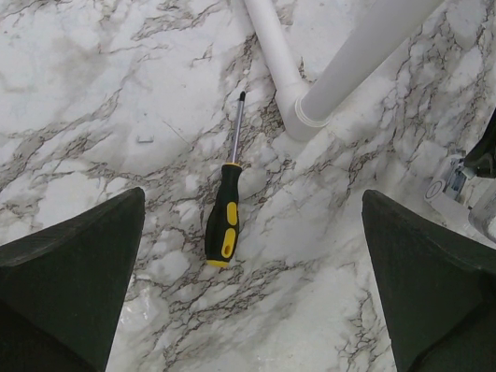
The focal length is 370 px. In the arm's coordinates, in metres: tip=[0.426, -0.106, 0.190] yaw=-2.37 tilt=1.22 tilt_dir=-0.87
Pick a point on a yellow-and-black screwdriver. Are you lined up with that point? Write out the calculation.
Yellow-and-black screwdriver: pixel (219, 241)
Going straight down, the gripper lands at: (226, 238)
Offset right in the image: about -0.006 m
Offset up in the image: about -0.003 m
Image right, in the arm's axes = (cos(yaw), sin(yaw)) = (cos(-2.37), sin(-2.37)) = (-0.717, -0.697)
Image up, in the arm's axes = (-sin(yaw), cos(yaw)) = (0.697, -0.717)
Move = offset right * image right + offset up * image up = -0.006 * (-0.717, -0.697) + (-0.003) * (0.697, -0.717) = (0.002, 0.006) m
Goal = tip + move = (0.426, -0.106) + (0.002, 0.006) = (0.428, -0.100) m
Length of the move = sqrt(0.002^2 + 0.006^2) = 0.006 m
Lined up (within 0.02 m)? 0.006 < 0.02, so yes
